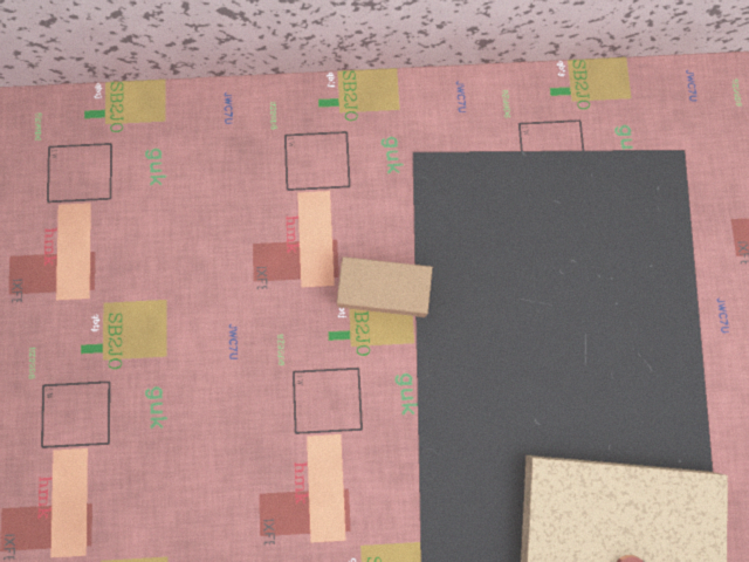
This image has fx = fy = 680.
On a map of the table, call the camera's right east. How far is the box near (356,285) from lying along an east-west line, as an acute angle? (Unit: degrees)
6
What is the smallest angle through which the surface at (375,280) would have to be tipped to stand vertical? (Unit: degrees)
90
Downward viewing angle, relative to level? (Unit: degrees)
81
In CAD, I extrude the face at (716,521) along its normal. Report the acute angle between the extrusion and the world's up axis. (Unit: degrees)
0
